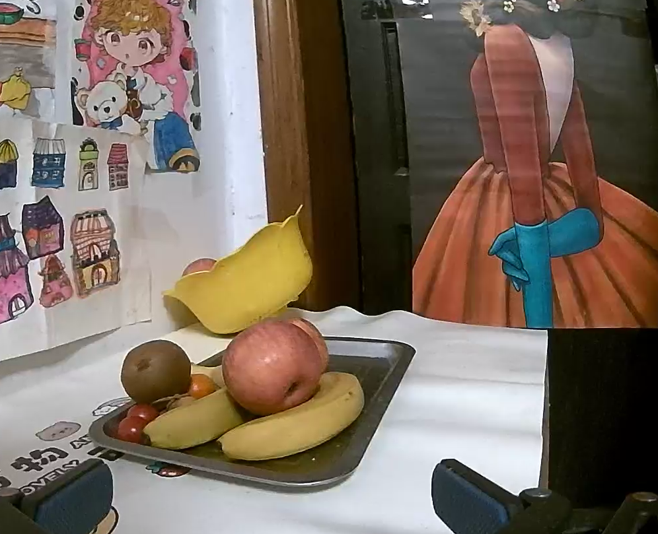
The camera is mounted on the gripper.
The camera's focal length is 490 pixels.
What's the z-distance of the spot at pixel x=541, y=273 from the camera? 95.7 cm
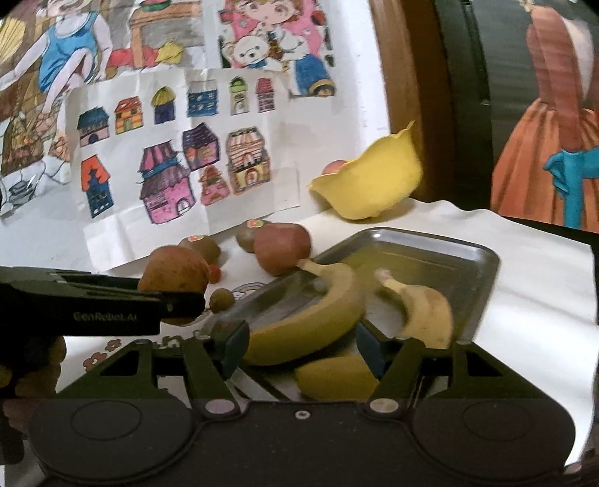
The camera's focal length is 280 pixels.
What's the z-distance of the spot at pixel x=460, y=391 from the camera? 5.6 cm
